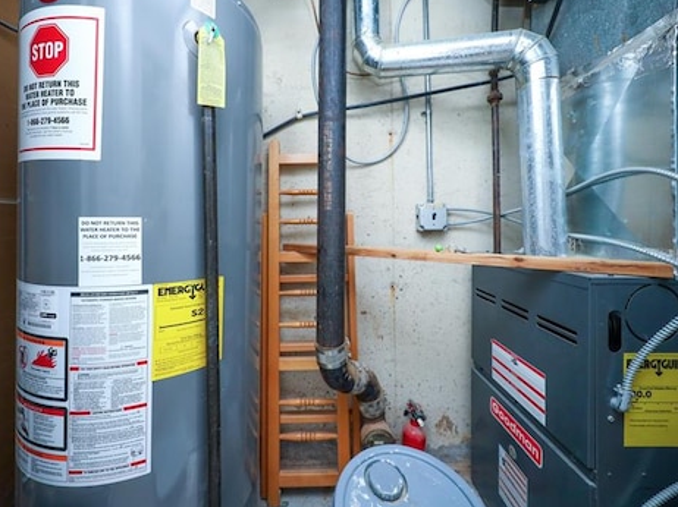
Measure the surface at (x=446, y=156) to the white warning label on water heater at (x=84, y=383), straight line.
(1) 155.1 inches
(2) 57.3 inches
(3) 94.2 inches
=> 2
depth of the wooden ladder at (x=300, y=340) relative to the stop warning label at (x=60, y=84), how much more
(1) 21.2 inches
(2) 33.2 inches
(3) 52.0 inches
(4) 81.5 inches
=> 2
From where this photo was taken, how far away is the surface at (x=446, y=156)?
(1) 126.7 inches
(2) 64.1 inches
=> 2
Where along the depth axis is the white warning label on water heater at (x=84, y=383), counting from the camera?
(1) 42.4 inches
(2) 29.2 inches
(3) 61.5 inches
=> 2
